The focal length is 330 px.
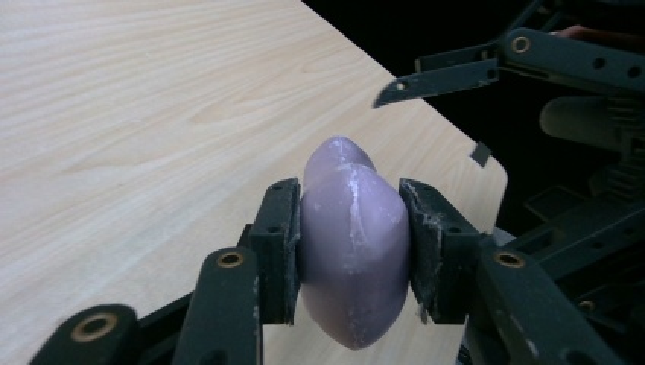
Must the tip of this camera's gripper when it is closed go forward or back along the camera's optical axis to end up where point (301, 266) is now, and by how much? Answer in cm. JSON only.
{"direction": "back", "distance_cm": 2.8}

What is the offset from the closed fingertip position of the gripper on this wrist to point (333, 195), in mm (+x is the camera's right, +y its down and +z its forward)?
(-7, -4, -30)

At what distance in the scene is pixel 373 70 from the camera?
42.3cm

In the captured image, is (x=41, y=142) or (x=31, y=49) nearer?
(x=41, y=142)

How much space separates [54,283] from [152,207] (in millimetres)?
60

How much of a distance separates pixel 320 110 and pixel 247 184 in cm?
12.5

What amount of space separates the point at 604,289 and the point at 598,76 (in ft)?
0.272

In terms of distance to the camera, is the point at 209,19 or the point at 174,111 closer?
the point at 174,111

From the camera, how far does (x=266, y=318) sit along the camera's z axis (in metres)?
0.077

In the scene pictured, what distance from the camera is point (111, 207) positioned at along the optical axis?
0.190 metres

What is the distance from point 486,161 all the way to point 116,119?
1.286 ft

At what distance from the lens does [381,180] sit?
0.091m

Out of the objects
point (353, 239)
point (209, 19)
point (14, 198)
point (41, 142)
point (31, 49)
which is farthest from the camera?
point (209, 19)

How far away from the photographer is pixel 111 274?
170 millimetres

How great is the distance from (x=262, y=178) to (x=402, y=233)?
17.6cm

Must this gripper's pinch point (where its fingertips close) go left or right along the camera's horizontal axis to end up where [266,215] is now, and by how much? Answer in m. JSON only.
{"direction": "left", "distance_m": 0.023}

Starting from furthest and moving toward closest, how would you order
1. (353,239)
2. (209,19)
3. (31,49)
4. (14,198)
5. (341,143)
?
(209,19), (31,49), (14,198), (341,143), (353,239)

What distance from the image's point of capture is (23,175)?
0.180 m

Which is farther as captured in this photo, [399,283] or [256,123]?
[256,123]

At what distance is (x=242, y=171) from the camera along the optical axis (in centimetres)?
24.4

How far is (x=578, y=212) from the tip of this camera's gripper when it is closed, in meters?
0.088

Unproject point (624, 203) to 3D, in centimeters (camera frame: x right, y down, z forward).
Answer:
(10.8, 0.7, 11.7)

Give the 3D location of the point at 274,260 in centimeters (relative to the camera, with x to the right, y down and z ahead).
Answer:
(-1.1, 1.7, 7.4)

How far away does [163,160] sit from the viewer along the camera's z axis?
22.1 centimetres

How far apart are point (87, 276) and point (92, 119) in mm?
109

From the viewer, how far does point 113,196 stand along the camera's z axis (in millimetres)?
193

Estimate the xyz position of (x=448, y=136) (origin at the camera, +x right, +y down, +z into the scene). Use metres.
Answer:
(0.154, -0.057, 0.406)
